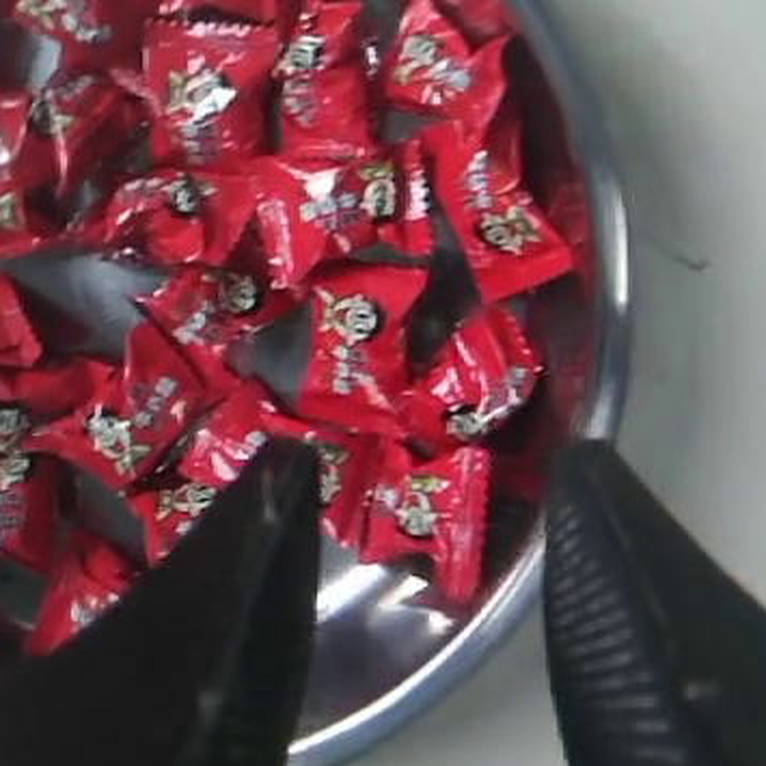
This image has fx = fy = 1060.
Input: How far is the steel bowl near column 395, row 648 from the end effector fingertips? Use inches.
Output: 5.4 inches
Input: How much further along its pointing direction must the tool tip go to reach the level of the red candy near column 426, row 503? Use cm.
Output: 9.6 centimeters
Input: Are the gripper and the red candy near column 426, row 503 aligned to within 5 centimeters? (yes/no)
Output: No
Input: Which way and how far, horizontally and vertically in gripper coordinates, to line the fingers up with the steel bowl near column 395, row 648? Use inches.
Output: 0.4 inches left / 4.0 inches down
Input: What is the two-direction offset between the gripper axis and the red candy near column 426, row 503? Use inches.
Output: 0.1 inches left / 2.6 inches down
